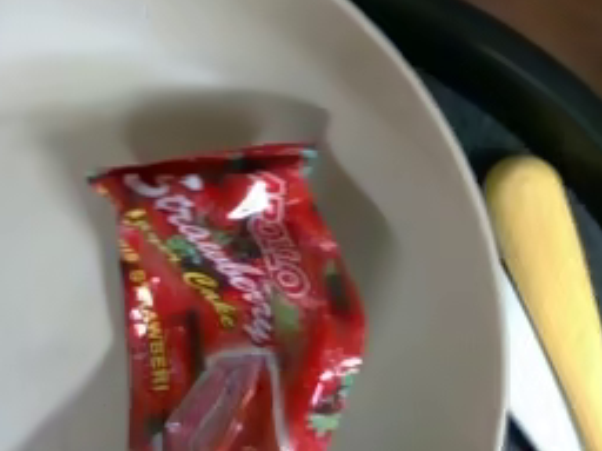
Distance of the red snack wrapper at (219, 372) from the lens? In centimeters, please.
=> 17.8 cm.
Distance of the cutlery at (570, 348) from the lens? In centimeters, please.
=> 21.4 cm.
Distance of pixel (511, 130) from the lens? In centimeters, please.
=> 20.7 cm.
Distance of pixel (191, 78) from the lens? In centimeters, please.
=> 18.3 cm.
